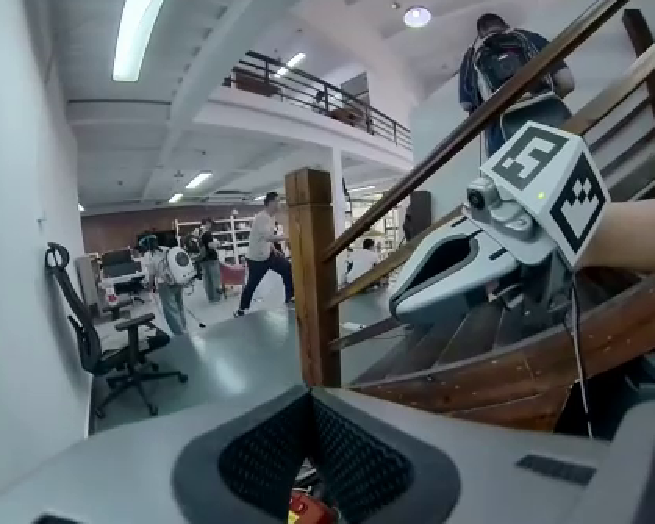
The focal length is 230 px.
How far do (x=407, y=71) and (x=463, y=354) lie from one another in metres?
7.09

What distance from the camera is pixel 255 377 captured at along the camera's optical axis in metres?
1.60

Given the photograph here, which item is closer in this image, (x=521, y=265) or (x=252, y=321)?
(x=521, y=265)

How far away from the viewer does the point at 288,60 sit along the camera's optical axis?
4284 mm

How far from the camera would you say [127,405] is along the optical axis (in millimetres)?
1124

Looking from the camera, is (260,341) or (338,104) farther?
(338,104)

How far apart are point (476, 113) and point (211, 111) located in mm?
2779

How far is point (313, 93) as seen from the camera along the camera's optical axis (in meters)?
3.85

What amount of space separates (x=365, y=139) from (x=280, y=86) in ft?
6.06

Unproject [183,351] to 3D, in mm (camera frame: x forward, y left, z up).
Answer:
(1970, 1398, -866)

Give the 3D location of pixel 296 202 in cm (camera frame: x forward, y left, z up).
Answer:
(101.1, 13.4, 26.1)

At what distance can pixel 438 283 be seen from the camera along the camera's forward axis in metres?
0.18

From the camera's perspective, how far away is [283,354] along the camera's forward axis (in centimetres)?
195.3

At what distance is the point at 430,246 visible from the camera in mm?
216

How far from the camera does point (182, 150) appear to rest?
3.36 metres

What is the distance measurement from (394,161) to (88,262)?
18.973 feet

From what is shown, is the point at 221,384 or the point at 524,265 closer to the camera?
the point at 524,265
